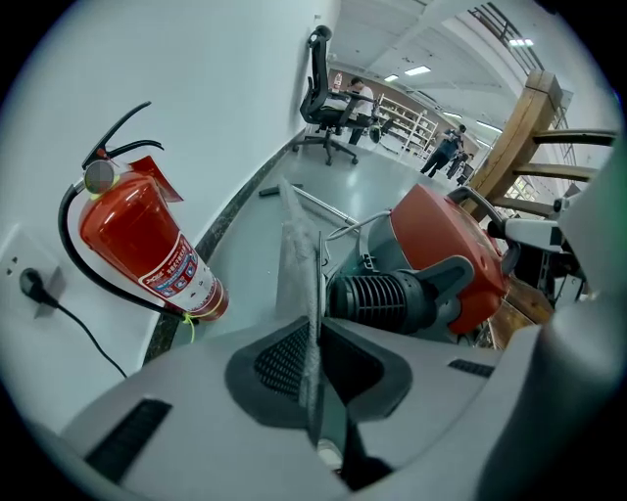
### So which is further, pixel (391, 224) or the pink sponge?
This image doesn't seem to have a pink sponge in it.

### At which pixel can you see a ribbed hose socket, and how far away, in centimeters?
(377, 298), 9.9 cm

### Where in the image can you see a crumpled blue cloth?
I can't find the crumpled blue cloth in this picture.

